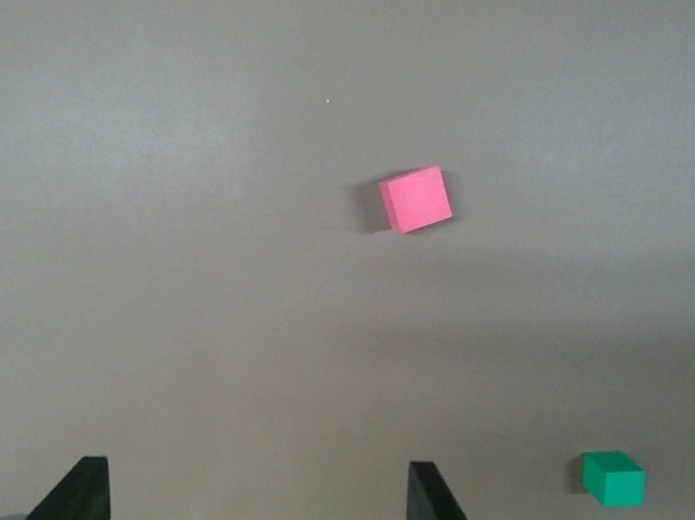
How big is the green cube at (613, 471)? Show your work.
Real size ≈ 7.2 cm
Opposite edges: (613, 451), (613, 507)
Apparent size = 507 - 451 = 56 px
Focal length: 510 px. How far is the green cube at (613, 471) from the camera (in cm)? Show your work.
Distance from the camera = focal length * real size / apparent size = 510 * 7.2 / 56 = 65.6 cm
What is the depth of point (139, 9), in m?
0.579
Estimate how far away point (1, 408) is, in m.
0.689
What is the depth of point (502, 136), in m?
0.601
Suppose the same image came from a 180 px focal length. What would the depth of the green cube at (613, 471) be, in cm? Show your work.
Distance from the camera = focal length * real size / apparent size = 180 * 7.2 / 56 = 23.1 cm
